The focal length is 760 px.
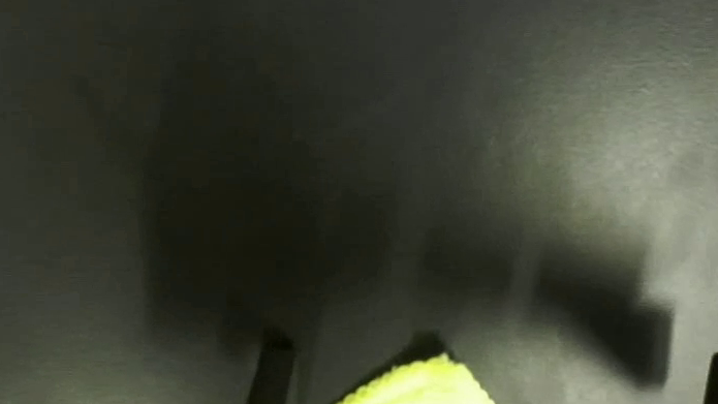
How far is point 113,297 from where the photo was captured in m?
0.151

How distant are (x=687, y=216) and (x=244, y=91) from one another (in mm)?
98

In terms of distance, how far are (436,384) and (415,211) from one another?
0.127ft

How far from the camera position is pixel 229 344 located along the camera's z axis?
0.157m

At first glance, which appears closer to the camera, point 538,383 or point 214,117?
point 214,117

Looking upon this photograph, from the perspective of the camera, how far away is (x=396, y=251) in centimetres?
15.8

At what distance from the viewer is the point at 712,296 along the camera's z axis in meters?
0.170

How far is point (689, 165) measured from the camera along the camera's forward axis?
0.163 metres

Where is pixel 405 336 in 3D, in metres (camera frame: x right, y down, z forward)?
(0.010, 0.029, 0.162)

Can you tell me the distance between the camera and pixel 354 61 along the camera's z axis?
0.148 m

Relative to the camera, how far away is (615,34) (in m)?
0.154

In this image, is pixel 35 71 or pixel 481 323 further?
pixel 481 323

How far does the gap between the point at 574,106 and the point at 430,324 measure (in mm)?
54

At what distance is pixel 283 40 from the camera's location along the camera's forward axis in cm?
14.6

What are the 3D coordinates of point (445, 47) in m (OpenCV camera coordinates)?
(0.017, -0.030, 0.150)

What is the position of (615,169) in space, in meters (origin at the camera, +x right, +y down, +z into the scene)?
(0.054, -0.007, 0.160)

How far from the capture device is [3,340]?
149mm

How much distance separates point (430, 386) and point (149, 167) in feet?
0.243

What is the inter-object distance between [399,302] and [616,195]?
0.051 m

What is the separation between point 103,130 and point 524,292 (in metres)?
0.092
